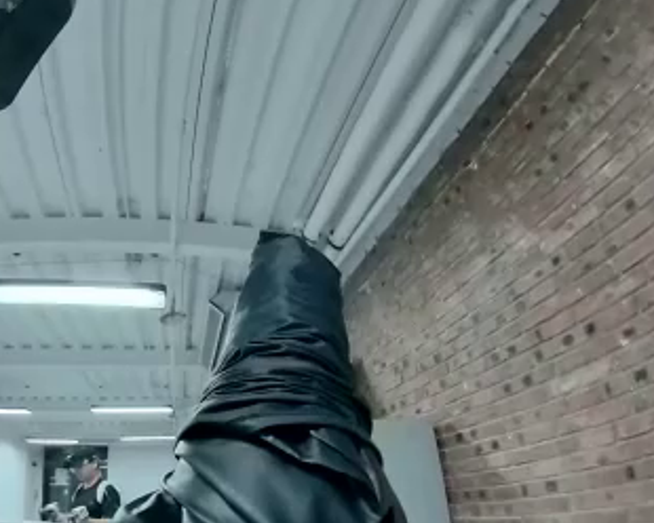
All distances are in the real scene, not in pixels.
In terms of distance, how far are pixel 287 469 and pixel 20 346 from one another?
4.236m

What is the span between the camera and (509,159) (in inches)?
49.54

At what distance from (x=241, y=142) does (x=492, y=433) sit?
5.923 ft

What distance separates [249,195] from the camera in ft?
6.691

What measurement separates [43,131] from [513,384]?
2.397m

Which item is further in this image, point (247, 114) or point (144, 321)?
point (144, 321)

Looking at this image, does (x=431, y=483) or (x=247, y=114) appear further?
(x=247, y=114)

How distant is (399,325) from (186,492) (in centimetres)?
168.1

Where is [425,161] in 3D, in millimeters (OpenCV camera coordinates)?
(476, -496, 1637)

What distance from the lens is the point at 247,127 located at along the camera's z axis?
1704mm

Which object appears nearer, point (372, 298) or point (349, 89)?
point (349, 89)

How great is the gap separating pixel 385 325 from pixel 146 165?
1602 mm

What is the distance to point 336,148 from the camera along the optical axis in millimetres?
1911

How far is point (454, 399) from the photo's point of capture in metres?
1.255

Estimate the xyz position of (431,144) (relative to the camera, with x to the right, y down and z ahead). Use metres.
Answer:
(0.459, -0.525, 1.475)

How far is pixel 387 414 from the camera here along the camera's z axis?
160.4 cm

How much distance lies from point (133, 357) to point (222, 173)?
246.5cm

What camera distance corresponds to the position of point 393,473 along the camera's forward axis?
100.9 centimetres

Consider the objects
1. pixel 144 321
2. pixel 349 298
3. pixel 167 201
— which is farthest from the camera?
pixel 144 321

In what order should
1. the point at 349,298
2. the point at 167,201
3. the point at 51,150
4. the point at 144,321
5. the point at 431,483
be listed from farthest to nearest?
the point at 144,321
the point at 349,298
the point at 167,201
the point at 51,150
the point at 431,483

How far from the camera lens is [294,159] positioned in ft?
6.296

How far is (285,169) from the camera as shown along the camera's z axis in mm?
1962

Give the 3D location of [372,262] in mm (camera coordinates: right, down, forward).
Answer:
(274, 3, 2016)
